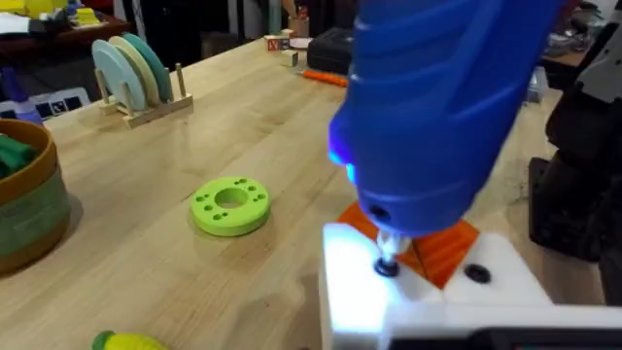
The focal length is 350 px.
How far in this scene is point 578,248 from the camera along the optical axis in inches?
15.40

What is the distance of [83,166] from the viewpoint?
47.2cm

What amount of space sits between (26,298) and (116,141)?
27.2 cm

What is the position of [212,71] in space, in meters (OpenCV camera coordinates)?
(-0.212, -0.236, 0.782)

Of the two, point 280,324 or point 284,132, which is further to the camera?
point 284,132

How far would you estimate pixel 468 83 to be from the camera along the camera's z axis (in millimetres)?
96

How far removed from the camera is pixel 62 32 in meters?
1.29

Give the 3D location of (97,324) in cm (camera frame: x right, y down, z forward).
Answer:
(-17.7, 12.2, 29.7)

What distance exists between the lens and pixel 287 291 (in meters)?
0.34

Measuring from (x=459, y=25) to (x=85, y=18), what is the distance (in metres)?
1.71

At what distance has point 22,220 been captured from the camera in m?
0.31

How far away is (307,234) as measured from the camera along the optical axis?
396 millimetres

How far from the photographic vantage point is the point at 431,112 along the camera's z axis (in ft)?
0.33

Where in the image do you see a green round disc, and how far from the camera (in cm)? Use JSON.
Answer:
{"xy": [231, 206], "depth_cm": 42.1}

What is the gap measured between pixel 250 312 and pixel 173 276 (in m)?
0.09

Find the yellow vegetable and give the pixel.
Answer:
[131,341]

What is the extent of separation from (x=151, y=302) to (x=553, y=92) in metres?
0.91

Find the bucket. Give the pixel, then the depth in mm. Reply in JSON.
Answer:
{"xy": [23, 210], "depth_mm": 310}

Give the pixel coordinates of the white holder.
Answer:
[355,286]

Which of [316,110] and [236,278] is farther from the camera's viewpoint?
[316,110]

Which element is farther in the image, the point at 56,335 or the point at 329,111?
the point at 329,111
